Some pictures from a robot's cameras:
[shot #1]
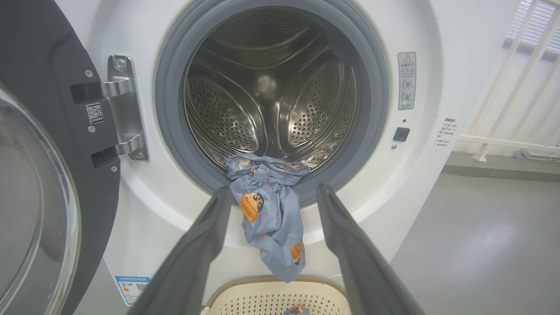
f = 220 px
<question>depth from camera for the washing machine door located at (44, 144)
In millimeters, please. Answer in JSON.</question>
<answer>{"result_mm": 174}</answer>
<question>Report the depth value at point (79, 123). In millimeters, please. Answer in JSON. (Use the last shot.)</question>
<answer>{"result_mm": 199}</answer>
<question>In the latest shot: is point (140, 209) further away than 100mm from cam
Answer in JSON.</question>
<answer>{"result": true}</answer>
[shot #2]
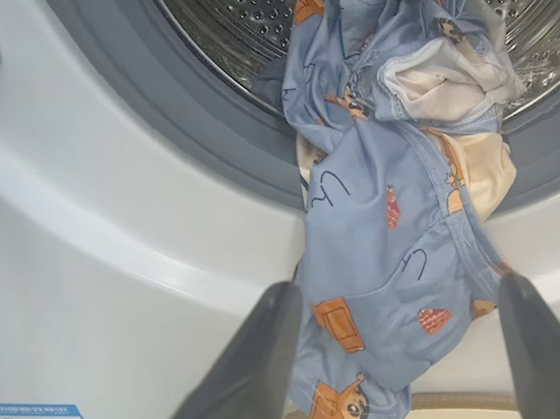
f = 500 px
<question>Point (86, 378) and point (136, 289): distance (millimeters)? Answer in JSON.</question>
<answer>{"result_mm": 97}</answer>
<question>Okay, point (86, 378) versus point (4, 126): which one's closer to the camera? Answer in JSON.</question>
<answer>{"result": "point (4, 126)"}</answer>
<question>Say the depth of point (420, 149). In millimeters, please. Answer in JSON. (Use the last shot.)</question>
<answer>{"result_mm": 265}</answer>
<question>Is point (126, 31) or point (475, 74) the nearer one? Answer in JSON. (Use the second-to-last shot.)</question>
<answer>{"result": "point (126, 31)"}</answer>
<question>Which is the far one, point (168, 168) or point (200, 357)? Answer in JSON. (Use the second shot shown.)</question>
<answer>{"result": "point (200, 357)"}</answer>
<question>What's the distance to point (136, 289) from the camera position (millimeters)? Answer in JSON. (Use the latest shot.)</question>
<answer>{"result_mm": 305}</answer>
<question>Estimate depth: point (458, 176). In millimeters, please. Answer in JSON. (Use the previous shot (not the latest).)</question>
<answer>{"result_mm": 1177}</answer>
